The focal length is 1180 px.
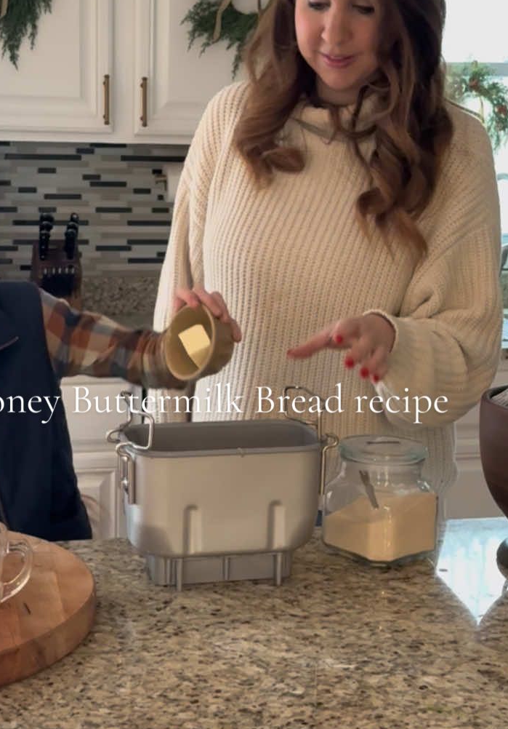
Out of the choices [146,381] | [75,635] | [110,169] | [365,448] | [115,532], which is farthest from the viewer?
[110,169]

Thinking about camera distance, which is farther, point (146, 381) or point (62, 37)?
point (62, 37)

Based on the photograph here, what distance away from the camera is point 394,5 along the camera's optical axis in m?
1.73

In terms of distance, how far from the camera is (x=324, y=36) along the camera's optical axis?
172cm

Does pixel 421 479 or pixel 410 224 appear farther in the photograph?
pixel 410 224

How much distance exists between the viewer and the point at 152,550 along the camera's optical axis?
123 centimetres

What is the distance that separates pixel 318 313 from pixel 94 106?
4.47ft

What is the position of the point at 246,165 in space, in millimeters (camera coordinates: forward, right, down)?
(1853, -12, -309)

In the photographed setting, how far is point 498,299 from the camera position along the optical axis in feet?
5.93

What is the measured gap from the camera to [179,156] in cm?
339

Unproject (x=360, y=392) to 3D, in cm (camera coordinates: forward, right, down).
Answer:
(187, 17, 4)

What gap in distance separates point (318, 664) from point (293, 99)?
1014mm

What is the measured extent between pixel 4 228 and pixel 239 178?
1593mm

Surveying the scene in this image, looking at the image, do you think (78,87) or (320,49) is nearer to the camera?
(320,49)

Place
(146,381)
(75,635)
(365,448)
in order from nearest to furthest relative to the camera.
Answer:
(75,635)
(365,448)
(146,381)

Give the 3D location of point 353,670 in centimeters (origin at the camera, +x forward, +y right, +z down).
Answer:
(109, 9, 28)

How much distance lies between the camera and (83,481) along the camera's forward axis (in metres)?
2.90

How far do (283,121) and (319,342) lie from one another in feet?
1.96

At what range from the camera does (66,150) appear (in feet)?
10.9

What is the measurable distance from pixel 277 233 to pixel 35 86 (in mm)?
1307

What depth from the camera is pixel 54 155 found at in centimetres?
332

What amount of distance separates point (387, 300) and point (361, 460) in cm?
55

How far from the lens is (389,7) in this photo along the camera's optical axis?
173 centimetres
